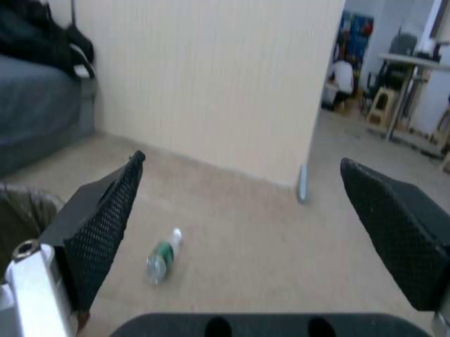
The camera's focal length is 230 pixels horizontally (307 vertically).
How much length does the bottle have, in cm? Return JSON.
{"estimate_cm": 15.9}
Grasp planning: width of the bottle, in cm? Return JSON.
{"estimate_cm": 5.8}
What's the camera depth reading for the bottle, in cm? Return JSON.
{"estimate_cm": 60.4}
